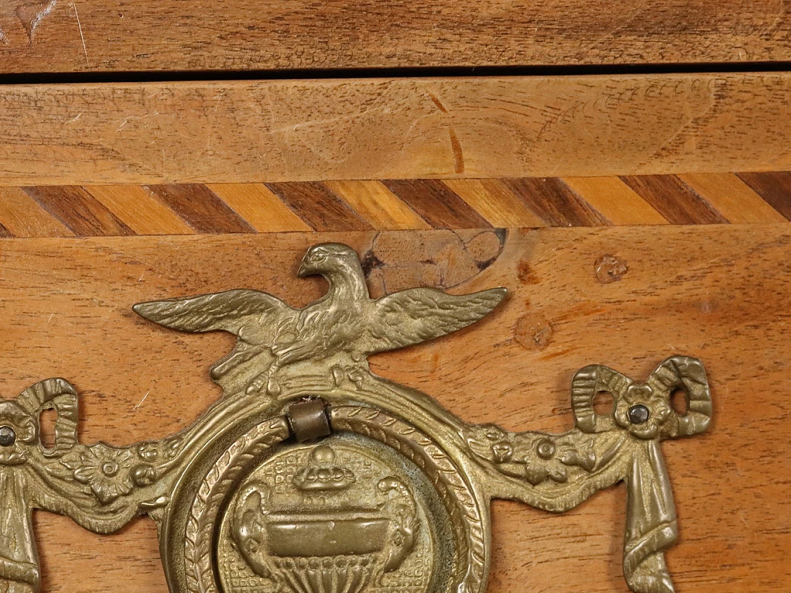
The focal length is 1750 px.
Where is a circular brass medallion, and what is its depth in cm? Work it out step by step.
Pixel: (327, 559)
Endpoints: (166, 567), (482, 554)
Size in pixels = sqrt((482 - 166)**2 + (567 - 554)**2) = 316 px
Actual size ~ 5.8 cm
Distance from the camera = focal length * actual size / size in pixels = 1750 * 5.8 / 316 = 32.1 cm
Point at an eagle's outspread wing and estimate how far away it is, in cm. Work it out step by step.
Pixel: (223, 314)
Endpoints: (133, 309), (293, 314)
Size in pixels = sqrt((293 - 133)**2 + (314 - 309)**2) = 160 px
Actual size ~ 2.9 cm
Distance from the camera = focal length * actual size / size in pixels = 1750 * 2.9 / 160 = 31.7 cm
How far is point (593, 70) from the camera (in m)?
0.324
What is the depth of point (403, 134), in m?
0.324
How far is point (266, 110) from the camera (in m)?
0.323
